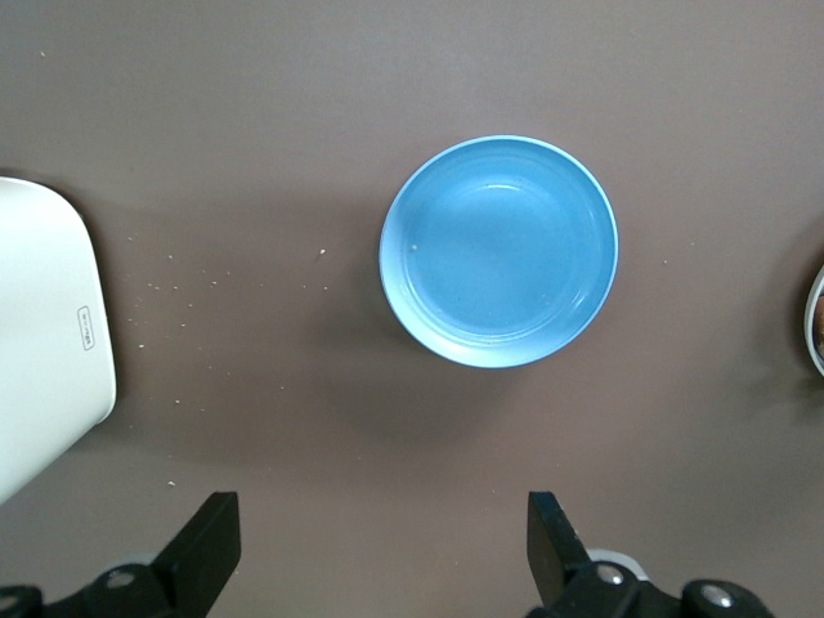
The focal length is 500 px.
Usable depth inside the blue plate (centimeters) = 1.9 centimetres
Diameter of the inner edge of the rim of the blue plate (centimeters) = 18.7 centimetres
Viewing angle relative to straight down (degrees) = 20 degrees
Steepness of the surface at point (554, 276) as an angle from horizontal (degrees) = 7 degrees
